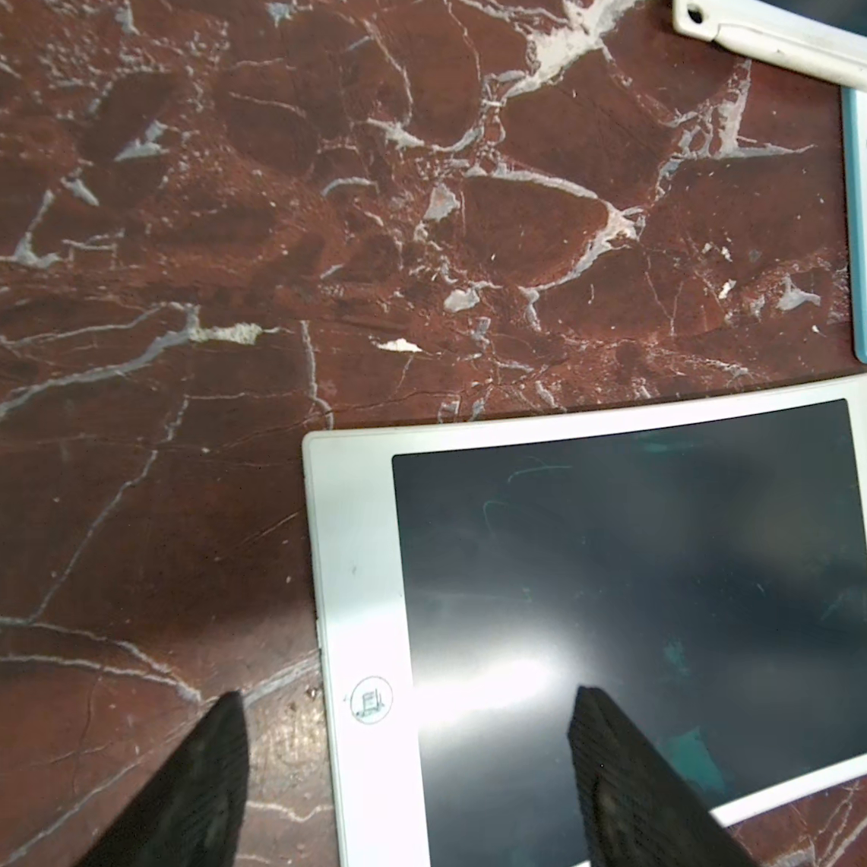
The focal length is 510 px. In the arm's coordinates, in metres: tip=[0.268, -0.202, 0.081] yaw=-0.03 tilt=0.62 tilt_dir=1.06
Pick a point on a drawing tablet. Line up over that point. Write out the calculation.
Drawing tablet: pixel (849, 26)
Going straight down, the gripper lands at: (341, 610)
Gap right in the image ~ 0.220 m
Gap up in the image ~ 0.224 m
Image right, in the arm's axes = (cos(yaw), sin(yaw)) = (cos(-0.03), sin(-0.03)) = (1.000, -0.030)
Image up, in the arm's axes = (-sin(yaw), cos(yaw)) = (0.030, 1.000)
Move = gap right * image right + gap up * image up = 0.220 * (1.000, -0.030) + 0.224 * (0.030, 1.000) = (0.227, 0.217) m
Target = tip + move = (0.268, -0.202) + (0.227, 0.217) = (0.495, 0.015) m
Length of the move = sqrt(0.227**2 + 0.217**2) = 0.314 m
Lined up already (within 0.02 m)? 0.314 >= 0.02, so no
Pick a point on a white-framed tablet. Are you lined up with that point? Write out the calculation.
White-framed tablet: pixel (657, 554)
Going straight down, the gripper lands at: (341, 610)
Gap right in the image ~ 0.120 m
Gap up in the image ~ 0.011 m
Image right, in the arm's axes = (cos(yaw), sin(yaw)) = (cos(-0.03), sin(-0.03)) = (1.000, -0.030)
Image up, in the arm's axes = (-sin(yaw), cos(yaw)) = (0.030, 1.000)
Move = gap right * image right + gap up * image up = 0.120 * (1.000, -0.030) + 0.011 * (0.030, 1.000) = (0.120, 0.007) m
Target = tip + move = (0.268, -0.202) + (0.120, 0.007) = (0.388, -0.195) m
Length of the move = sqrt(0.120**2 + 0.007**2) = 0.120 m
Lined up (within 0.02 m)? 0.120 >= 0.02, so no
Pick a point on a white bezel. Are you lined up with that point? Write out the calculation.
White bezel: pixel (348, 459)
Going straight down, the gripper lands at: (341, 610)
Gap right in the image ~ 0.002 m
Gap up in the image ~ 0.044 m
Image right, in the arm's axes = (cos(yaw), sin(yaw)) = (cos(-0.03), sin(-0.03)) = (1.000, -0.030)
Image up, in the arm's axes = (-sin(yaw), cos(yaw)) = (0.030, 1.000)
Move = gap right * image right + gap up * image up = 0.002 * (1.000, -0.030) + 0.044 * (0.030, 1.000) = (0.003, 0.044) m
Target = tip + move = (0.268, -0.202) + (0.003, 0.044) = (0.271, -0.158) m
Length of the move = sqrt(0.003**2 + 0.044**2) = 0.044 m
Lined up (within 0.02 m)? 0.044 >= 0.02, so no
